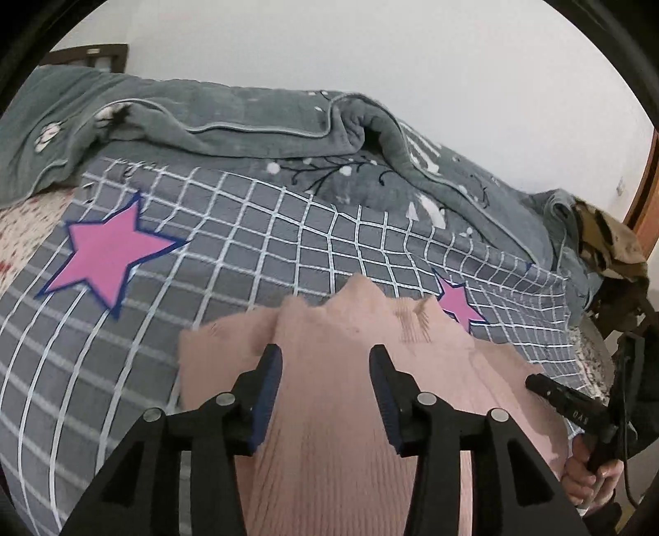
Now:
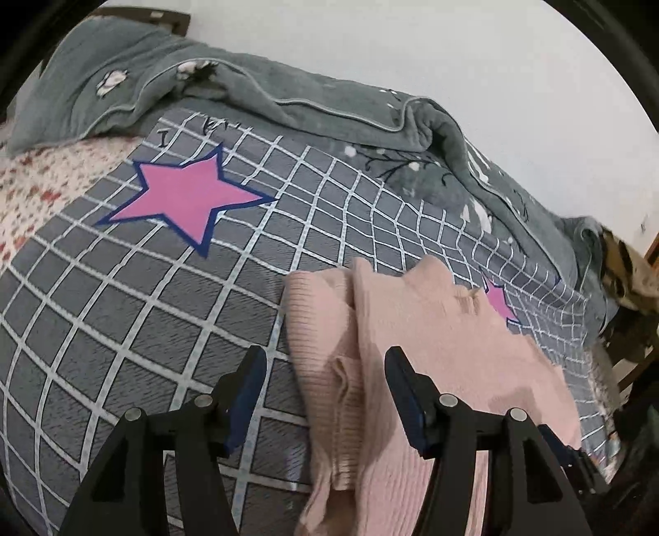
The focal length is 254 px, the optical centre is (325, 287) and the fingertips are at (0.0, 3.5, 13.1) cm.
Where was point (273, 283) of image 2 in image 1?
[176, 338]
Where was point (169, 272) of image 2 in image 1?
[88, 341]
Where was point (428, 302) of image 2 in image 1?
[359, 328]
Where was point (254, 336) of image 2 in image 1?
[156, 395]
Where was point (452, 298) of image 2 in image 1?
[392, 317]
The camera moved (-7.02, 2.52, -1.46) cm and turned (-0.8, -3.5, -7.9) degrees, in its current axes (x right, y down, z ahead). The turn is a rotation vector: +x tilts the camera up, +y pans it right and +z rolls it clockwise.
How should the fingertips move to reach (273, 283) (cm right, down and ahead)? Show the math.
Match in image 1: (176, 338)
Lens distortion: too large to triangulate
Depth by eye ≈ 19.3 cm
Right of the camera = (x - centre x) · depth / focal length = (273 - 325) · 19.3 / 254 = -4.0 cm
Down from the camera = (y - centre y) · depth / focal length = (283 - 287) · 19.3 / 254 = -0.3 cm
From the fingertips = (right, down, depth) - fingertips = (-4.0, -0.3, 19.3) - (0.0, 3.5, 13.1) = (-4.0, -3.8, 6.2) cm
Would closing now pinch that exact spot? no
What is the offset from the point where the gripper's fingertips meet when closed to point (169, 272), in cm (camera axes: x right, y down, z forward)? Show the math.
Match in image 1: (88, 341)
Lens distortion: too large to triangulate
Depth by eye ≈ 15.6 cm
Right of the camera ≈ -11.1 cm
Down from the camera ≈ -1.0 cm
From the fingertips = (right, down, depth) - fingertips = (-11.1, -1.0, 15.6) - (0.0, 3.5, 13.1) = (-11.1, -4.5, 2.5) cm
Would closing now pinch that exact spot? no
